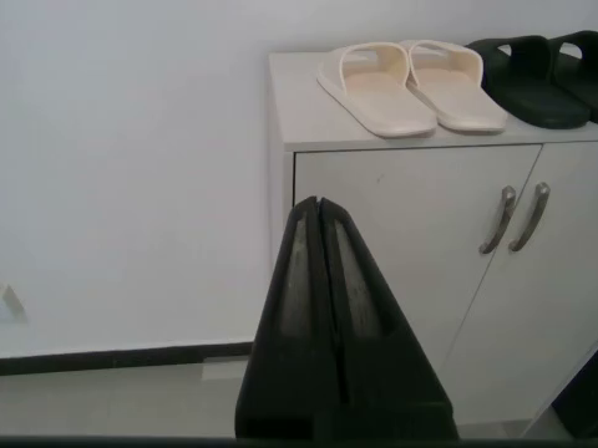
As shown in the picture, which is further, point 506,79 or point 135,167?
point 135,167

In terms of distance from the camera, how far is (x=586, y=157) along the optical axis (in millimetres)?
389

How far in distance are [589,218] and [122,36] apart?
1.925ft

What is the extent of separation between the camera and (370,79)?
40.2cm

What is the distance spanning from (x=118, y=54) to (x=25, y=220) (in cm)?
32.7

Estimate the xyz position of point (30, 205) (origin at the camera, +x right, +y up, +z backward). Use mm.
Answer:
(-428, 29, -619)

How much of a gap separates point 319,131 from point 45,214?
52.1 centimetres

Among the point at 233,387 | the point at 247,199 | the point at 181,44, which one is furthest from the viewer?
the point at 233,387

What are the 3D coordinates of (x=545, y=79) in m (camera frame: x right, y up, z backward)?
(0.258, 0.153, -0.431)

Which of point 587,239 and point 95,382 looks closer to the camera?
point 587,239

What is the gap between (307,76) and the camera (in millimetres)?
456

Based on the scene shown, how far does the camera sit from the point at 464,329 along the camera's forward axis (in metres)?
0.546

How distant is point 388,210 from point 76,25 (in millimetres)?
438

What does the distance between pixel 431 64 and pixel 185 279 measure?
563 millimetres

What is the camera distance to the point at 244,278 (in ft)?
2.561

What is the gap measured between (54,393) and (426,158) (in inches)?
35.93

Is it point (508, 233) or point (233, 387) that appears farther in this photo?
point (233, 387)

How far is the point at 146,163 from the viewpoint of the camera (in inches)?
23.88

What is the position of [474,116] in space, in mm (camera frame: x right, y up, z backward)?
(149, 93, -351)

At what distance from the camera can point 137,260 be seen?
71.9cm

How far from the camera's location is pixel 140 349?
87.0cm

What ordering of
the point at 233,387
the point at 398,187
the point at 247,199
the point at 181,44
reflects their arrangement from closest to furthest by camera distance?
the point at 398,187
the point at 181,44
the point at 247,199
the point at 233,387

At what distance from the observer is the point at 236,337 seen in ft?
2.936
